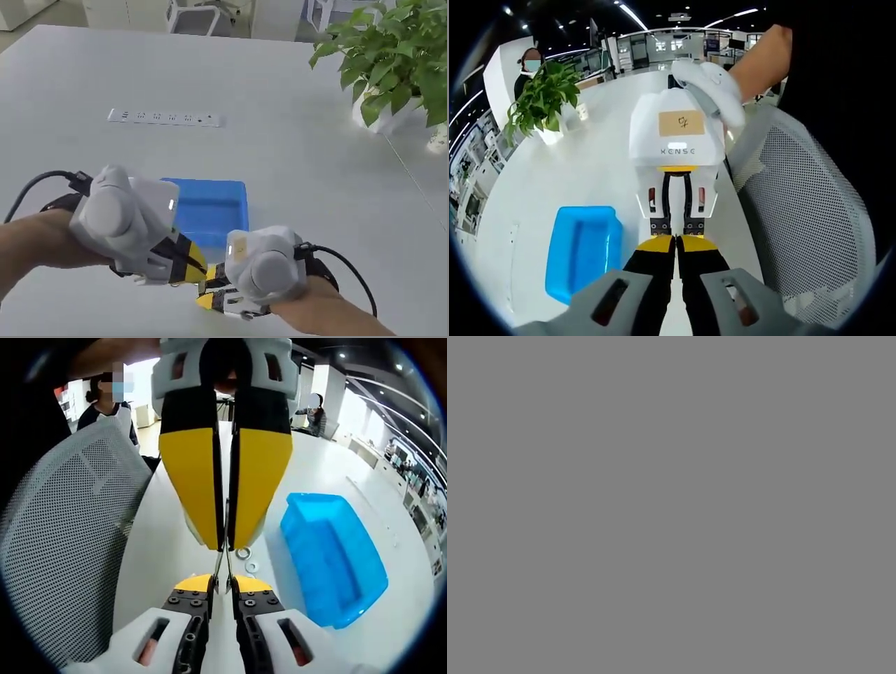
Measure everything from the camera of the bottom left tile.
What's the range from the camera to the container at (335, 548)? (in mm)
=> Close to 174 millimeters.
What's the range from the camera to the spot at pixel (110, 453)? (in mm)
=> Close to 179 millimeters.
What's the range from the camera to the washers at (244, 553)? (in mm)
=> Close to 170 millimeters.
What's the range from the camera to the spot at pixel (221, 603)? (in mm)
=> Close to 127 millimeters.
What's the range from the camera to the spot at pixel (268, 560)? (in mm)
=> Close to 165 millimeters.
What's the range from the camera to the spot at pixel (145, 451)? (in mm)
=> Close to 2009 millimeters.
